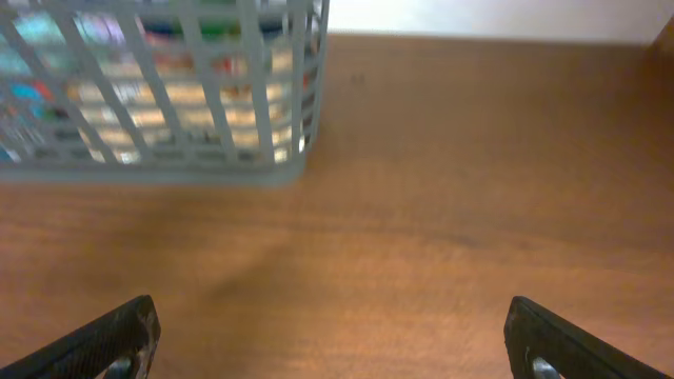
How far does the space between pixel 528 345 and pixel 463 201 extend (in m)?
0.272

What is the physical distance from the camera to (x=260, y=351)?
24.4cm

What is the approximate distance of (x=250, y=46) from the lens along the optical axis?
21.7cm

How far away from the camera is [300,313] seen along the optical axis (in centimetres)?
26.3

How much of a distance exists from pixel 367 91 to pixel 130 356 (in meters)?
0.433

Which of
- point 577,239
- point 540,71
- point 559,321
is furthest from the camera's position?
point 540,71

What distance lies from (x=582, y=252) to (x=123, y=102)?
399mm

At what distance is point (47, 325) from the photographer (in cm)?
25.1

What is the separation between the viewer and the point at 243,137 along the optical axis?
29.2 centimetres

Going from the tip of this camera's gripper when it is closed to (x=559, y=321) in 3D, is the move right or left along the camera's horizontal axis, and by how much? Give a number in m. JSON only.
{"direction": "right", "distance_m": 0.051}

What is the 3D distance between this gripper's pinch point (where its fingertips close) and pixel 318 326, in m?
0.176

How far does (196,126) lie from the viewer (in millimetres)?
271

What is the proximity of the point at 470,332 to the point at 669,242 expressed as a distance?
224mm

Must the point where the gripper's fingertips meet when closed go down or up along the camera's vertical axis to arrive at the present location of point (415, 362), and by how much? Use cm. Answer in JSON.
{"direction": "down", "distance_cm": 8.9}

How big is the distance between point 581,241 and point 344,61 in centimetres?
38.2

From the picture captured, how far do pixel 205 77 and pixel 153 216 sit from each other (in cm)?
15.5

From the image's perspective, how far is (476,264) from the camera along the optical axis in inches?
11.61

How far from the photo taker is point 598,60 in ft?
1.788

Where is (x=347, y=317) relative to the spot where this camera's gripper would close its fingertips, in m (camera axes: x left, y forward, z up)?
(-0.010, 0.167, -0.064)

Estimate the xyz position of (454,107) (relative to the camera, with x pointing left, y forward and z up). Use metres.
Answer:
(-0.158, 0.446, 0.105)

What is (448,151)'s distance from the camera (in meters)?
0.390

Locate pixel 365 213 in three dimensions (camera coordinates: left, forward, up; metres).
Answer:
(-0.031, 0.328, -0.024)

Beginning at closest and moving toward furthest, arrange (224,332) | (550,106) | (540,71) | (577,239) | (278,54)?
1. (278,54)
2. (224,332)
3. (577,239)
4. (550,106)
5. (540,71)

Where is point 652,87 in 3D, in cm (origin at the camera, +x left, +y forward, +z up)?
(-46.3, 49.3, 14.6)

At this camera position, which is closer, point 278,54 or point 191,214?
point 278,54

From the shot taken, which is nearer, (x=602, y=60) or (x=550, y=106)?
(x=550, y=106)

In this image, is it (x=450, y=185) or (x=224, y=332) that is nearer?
(x=224, y=332)
